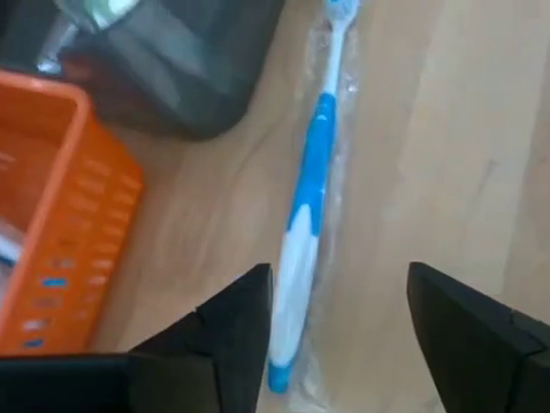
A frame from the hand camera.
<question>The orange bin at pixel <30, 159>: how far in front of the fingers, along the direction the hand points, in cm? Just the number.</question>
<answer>8.0</answer>
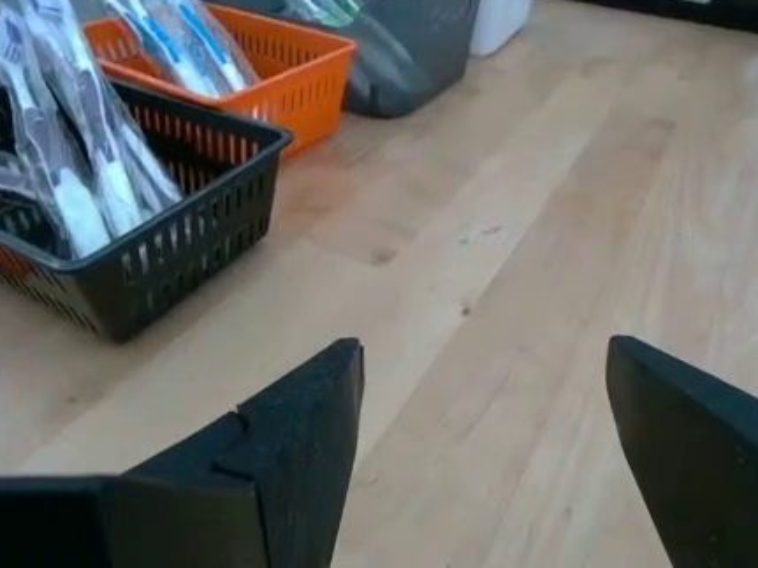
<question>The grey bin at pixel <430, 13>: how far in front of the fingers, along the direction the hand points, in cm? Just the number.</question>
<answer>31.2</answer>
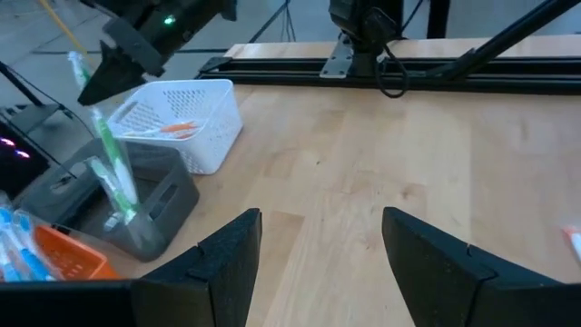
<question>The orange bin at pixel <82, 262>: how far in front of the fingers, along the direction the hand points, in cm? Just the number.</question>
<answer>22.0</answer>
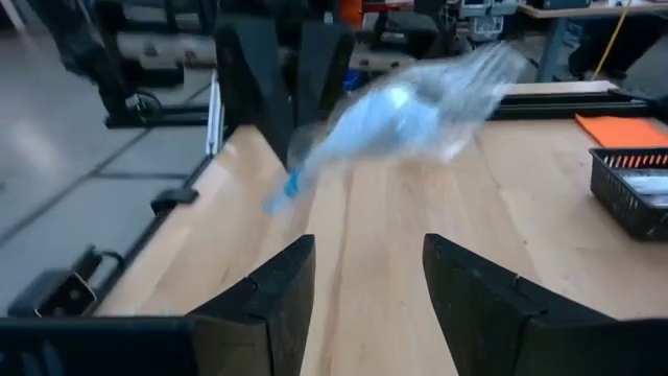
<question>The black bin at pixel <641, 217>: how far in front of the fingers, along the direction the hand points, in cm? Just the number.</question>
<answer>20.1</answer>
